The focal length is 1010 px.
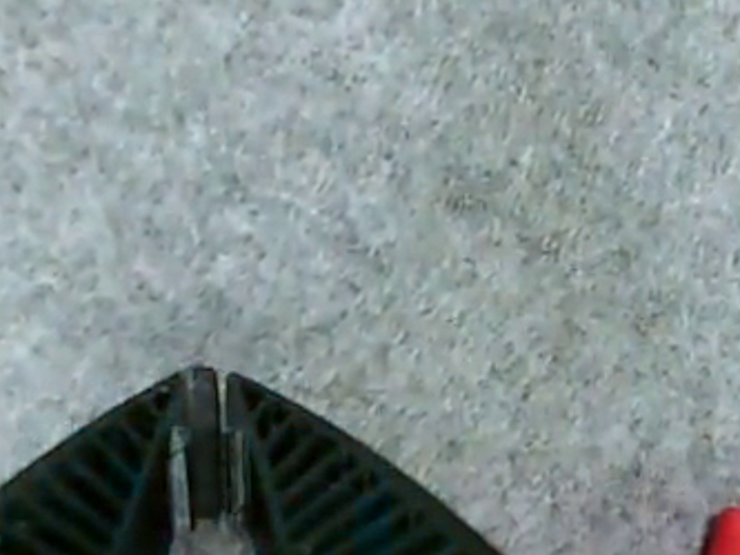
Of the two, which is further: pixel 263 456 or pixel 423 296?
pixel 423 296

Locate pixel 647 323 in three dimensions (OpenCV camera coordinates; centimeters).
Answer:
(4.2, 0.7, 16.0)

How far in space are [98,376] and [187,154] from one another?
3.1 cm

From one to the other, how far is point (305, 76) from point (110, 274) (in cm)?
3.7

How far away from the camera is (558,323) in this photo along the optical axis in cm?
15.4

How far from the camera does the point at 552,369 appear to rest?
0.506ft

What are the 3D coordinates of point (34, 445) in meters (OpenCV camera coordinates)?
(-0.043, 0.022, 0.127)

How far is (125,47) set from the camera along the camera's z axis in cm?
12.7

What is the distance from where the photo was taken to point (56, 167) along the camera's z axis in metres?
0.12

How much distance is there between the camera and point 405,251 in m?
0.14

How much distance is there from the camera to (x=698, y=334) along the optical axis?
164mm

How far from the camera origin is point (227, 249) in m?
0.13

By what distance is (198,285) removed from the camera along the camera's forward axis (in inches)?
5.24

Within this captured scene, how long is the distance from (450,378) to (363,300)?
0.70 inches

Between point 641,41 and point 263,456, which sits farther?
point 641,41

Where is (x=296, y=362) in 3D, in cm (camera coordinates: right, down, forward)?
(-1.0, 1.2, 13.9)

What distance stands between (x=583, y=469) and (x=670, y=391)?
0.02 metres

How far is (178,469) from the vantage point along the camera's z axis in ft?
0.39

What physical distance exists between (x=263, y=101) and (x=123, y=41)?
20 millimetres
